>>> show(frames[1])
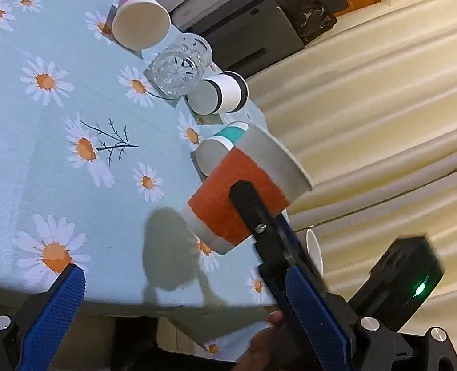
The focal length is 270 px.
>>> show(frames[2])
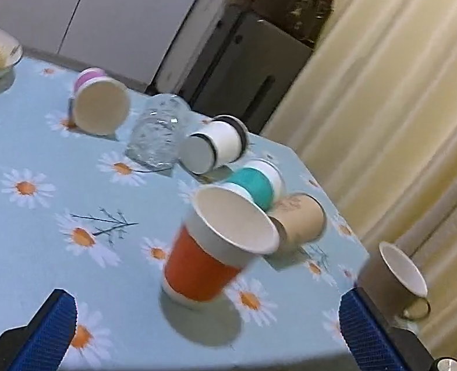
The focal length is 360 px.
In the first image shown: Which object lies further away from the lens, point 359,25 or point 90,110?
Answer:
Point 359,25
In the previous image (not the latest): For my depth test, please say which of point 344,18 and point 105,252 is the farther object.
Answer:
Point 344,18
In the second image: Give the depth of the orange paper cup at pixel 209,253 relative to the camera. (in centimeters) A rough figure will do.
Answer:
26 centimeters
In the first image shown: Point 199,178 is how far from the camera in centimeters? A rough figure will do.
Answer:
36 centimeters
